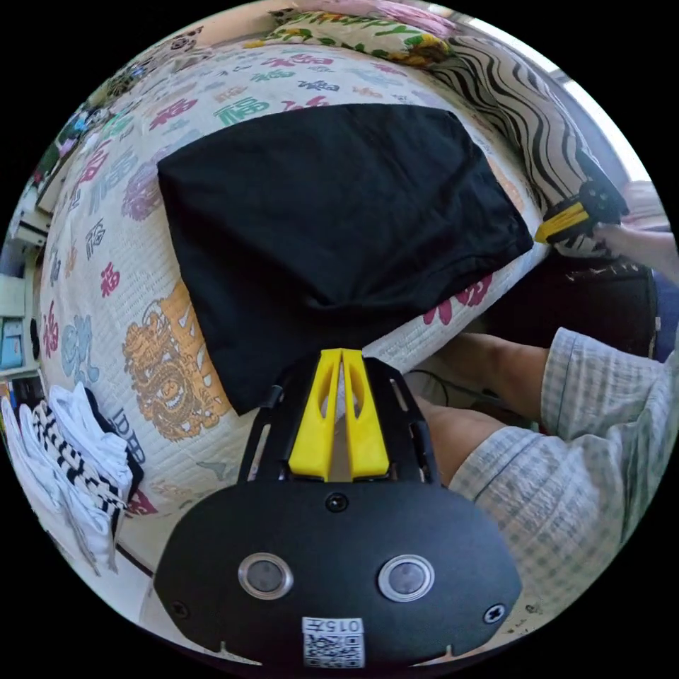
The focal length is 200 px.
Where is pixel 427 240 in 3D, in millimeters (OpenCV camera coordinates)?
(121, -151, 245)

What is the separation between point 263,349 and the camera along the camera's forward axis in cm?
20.9

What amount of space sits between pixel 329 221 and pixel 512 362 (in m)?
0.465

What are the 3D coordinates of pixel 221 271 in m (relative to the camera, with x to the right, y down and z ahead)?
(-0.139, -0.086, 0.192)

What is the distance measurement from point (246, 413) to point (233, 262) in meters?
0.177

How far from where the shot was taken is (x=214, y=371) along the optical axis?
0.672 feet

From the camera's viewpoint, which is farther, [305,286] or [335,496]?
[305,286]

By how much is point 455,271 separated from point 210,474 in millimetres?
463

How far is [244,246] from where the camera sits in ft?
0.619

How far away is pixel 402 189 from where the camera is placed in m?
0.232

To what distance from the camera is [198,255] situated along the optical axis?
183mm

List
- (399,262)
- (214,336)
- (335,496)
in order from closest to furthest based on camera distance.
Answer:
1. (335,496)
2. (214,336)
3. (399,262)

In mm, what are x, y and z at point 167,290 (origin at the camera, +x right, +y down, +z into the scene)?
(-224, -72, 189)

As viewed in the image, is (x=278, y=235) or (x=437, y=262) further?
(x=437, y=262)

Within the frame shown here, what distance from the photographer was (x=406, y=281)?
0.243 metres

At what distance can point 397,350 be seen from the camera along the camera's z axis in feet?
0.886

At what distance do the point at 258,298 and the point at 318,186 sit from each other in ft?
0.544

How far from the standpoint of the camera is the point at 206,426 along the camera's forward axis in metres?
0.200

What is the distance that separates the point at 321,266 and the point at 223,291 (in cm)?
11.5

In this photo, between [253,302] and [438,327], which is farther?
[438,327]

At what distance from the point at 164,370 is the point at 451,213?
0.478 m

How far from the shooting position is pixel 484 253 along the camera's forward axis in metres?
0.270

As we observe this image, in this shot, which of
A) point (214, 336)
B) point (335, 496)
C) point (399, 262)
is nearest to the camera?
point (335, 496)
